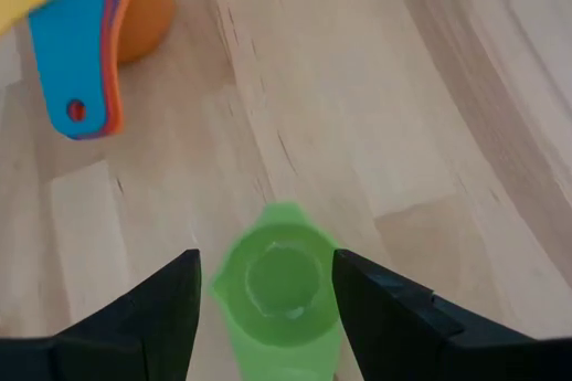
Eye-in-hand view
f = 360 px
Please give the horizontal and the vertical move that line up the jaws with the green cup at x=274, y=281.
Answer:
The lateral and vertical move bringing the gripper in line with the green cup at x=274, y=281 is 0.7 cm right and 4.2 cm down.
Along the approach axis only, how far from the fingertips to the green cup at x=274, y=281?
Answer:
The approach depth from the fingertips to the green cup at x=274, y=281 is about 5.5 cm.
